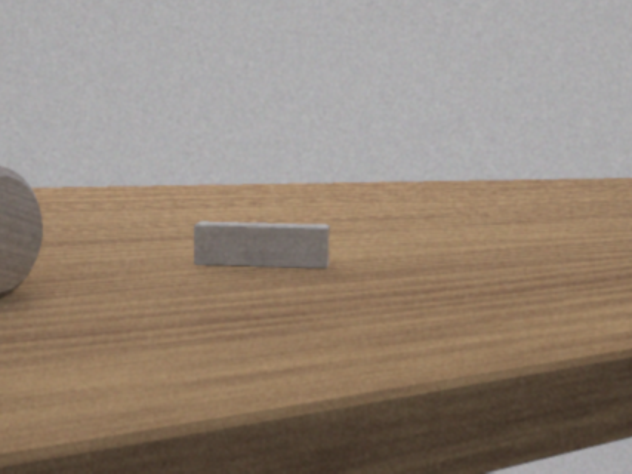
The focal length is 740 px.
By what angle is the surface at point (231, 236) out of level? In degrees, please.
90
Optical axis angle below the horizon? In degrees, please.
8
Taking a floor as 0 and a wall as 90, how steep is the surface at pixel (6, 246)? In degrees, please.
90
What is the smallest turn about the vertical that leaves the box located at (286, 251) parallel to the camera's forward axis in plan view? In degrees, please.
84
